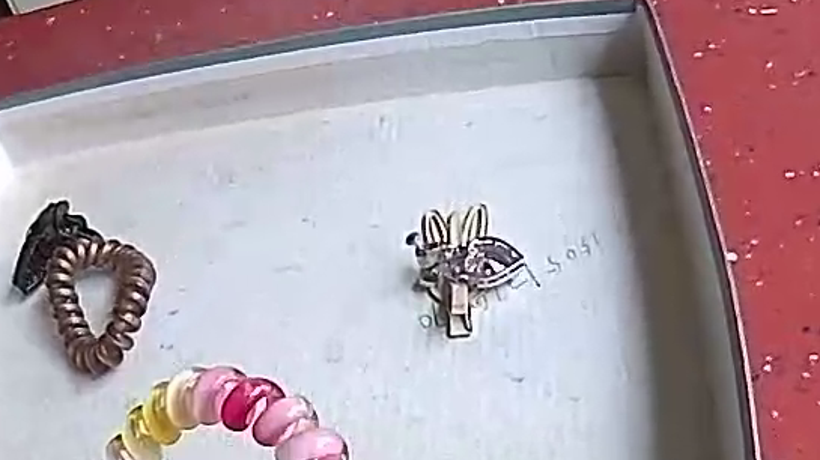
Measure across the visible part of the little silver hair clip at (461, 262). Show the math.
True span ≈ 2.9 cm
Endpoints: (423, 294), (494, 236)
Span in the image = √((494 - 423)² + (294 - 236)²) = 92 px
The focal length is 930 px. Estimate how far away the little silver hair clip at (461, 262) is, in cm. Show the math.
Distance from the camera = focal length × true span / span in the image = 930 × 2.9 / 92 = 29.3 cm
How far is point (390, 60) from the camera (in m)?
0.352
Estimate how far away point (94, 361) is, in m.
0.298
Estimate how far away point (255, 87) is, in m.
0.369
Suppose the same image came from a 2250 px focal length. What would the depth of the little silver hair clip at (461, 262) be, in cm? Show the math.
Distance from the camera = focal length × true span / span in the image = 2250 × 2.9 / 92 = 70.9 cm
